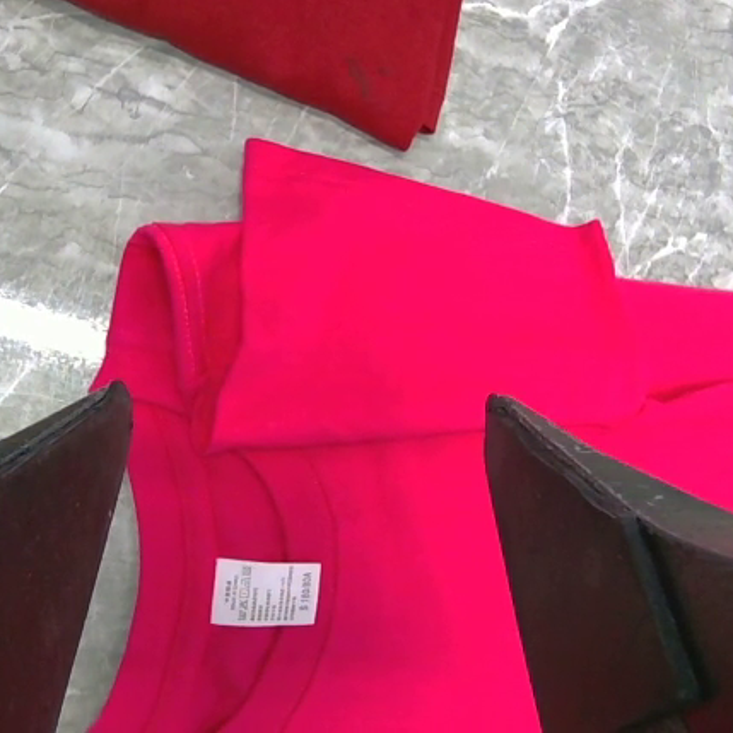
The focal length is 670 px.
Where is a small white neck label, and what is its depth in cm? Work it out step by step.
Location: (257, 595)
Edges: (214, 591), (317, 597)
Size in pixels = √((317 - 214)² + (597 - 591)²) = 103 px
Physical size ≈ 4.1 cm
Depth = focal length × physical size / size in pixels = 670 × 4.1 / 103 = 26.7 cm
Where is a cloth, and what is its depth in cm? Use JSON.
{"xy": [310, 349], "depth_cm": 26.4}
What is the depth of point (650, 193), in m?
0.36
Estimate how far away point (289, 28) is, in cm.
27.7
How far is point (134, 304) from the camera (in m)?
0.26
